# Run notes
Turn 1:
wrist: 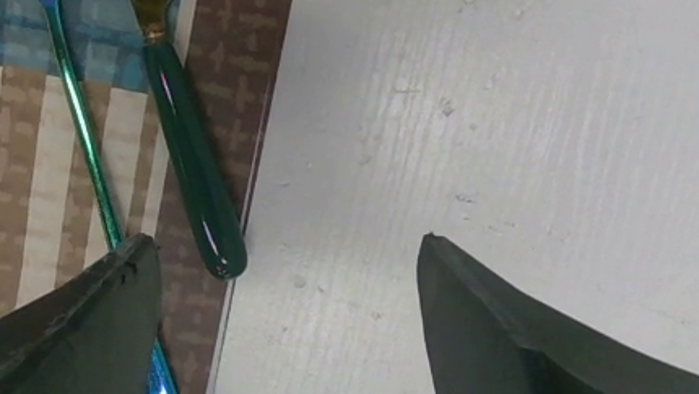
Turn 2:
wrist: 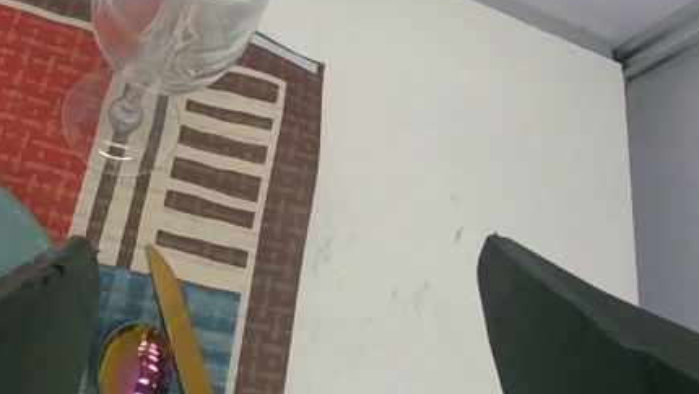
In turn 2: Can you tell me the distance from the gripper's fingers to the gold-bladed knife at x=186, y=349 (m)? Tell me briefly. That's about 0.25 meters.
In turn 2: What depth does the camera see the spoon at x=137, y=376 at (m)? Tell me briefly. Roughly 0.35 meters from the viewpoint.
